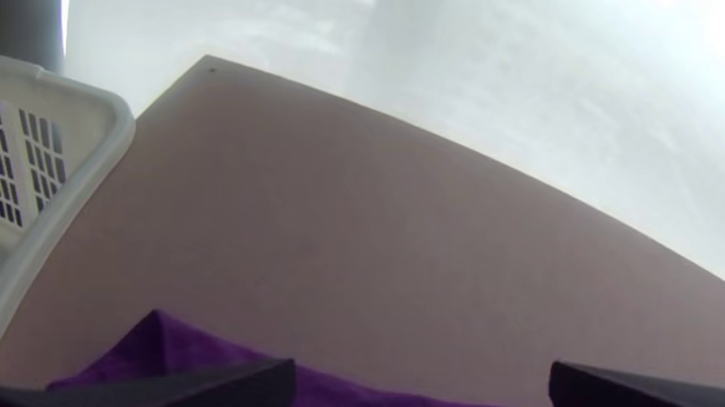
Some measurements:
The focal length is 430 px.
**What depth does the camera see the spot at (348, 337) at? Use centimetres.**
25.2 centimetres

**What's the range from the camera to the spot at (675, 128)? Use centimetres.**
47.0 centimetres

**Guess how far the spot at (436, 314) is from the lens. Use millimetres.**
283 millimetres

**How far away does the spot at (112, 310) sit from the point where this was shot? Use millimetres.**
219 millimetres

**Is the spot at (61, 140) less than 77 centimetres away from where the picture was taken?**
yes

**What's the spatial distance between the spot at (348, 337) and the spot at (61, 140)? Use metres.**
0.330 metres

